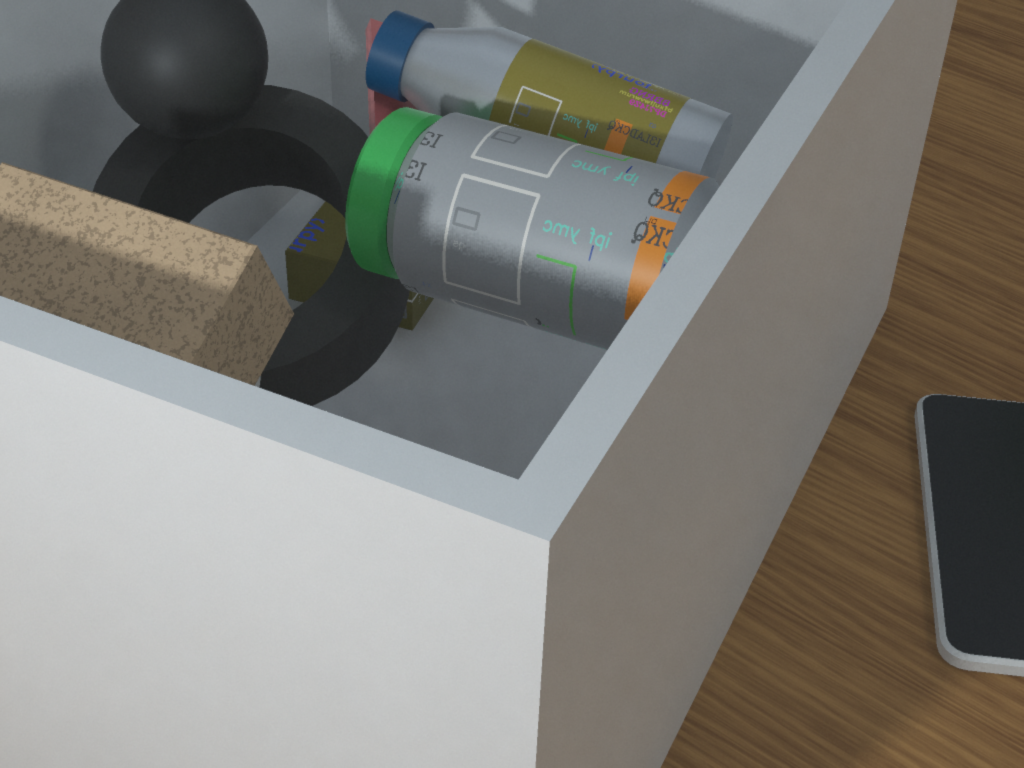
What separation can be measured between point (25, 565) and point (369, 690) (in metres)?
0.105

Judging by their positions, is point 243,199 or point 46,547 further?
point 243,199

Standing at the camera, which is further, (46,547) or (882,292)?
(882,292)

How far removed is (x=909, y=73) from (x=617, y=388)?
0.910 ft

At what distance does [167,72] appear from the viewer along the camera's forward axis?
53.2cm

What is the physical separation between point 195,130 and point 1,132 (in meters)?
0.081

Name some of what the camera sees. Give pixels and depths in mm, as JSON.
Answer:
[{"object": "jar", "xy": [517, 221], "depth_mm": 495}, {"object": "box", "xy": [138, 275], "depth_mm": 427}]

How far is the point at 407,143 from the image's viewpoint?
1.698 ft

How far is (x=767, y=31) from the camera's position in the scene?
0.677 meters

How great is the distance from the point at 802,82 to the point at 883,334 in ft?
0.934

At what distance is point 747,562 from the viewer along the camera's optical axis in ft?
1.945

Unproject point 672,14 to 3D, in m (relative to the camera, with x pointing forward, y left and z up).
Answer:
(0.692, -0.069, 0.158)

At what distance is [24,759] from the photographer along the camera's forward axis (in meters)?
0.500

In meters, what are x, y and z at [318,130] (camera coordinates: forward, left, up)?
(0.579, 0.069, 0.091)

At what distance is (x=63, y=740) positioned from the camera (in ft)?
1.577

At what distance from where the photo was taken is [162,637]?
42.0 cm

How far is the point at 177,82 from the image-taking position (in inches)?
21.02
